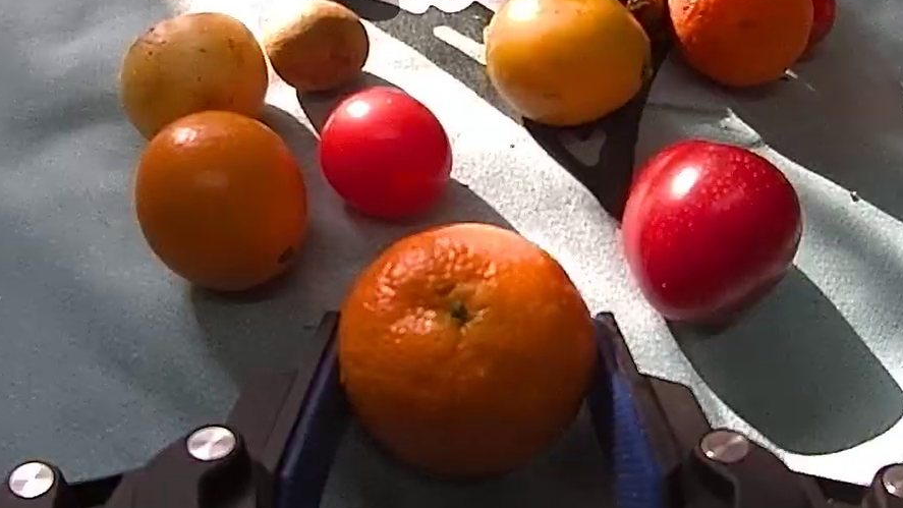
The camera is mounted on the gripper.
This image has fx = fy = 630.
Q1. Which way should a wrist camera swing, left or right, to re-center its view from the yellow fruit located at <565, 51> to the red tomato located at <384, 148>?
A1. left

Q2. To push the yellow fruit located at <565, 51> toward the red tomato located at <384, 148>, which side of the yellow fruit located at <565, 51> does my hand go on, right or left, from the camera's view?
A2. right

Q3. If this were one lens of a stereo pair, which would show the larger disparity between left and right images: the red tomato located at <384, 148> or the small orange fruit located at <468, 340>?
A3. the small orange fruit

